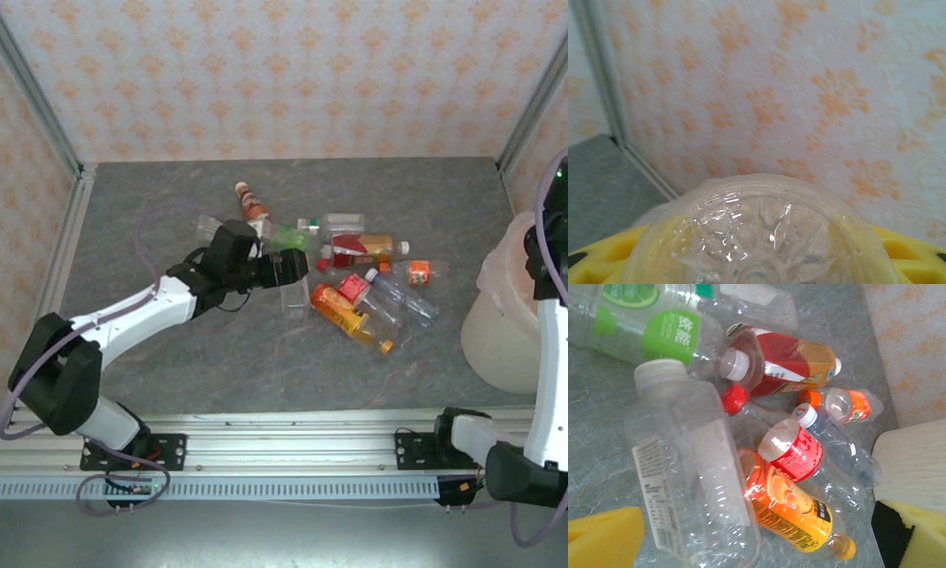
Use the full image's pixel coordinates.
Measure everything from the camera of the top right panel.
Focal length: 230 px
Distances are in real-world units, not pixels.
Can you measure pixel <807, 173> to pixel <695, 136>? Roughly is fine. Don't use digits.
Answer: two hundred twenty-three millimetres
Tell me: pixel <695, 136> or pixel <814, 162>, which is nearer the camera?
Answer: pixel <814, 162>
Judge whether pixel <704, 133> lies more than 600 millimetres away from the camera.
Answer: no
